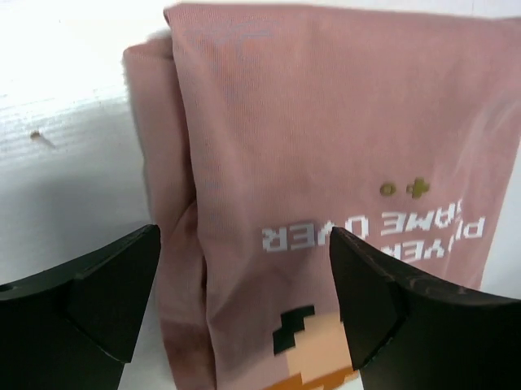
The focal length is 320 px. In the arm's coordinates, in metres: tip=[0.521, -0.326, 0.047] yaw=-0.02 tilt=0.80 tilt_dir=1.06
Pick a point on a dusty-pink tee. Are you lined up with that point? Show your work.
Dusty-pink tee: pixel (326, 138)
Going straight down, the gripper lands at: (242, 233)
Error right in the picture ≈ 0.036 m
Error up in the picture ≈ 0.044 m
Picture right, in the arm's axes = (cos(yaw), sin(yaw)) = (cos(-0.02), sin(-0.02)) = (1.000, -0.020)
Picture up, in the arm's axes = (-sin(yaw), cos(yaw)) = (0.020, 1.000)
Move = error right × picture right + error up × picture up = 0.036 × (1.000, -0.020) + 0.044 × (0.020, 1.000) = (0.037, 0.043) m
Target = tip + move = (0.521, -0.326) + (0.037, 0.043) = (0.558, -0.283) m
Distance to move = √(0.037² + 0.043²) = 0.057 m
Lined up (within 0.02 m)? 0.057 ≥ 0.02, so no
